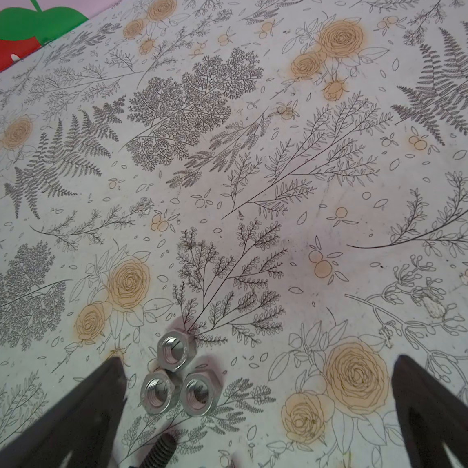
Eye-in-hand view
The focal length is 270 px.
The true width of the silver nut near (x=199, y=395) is 2.6 cm.
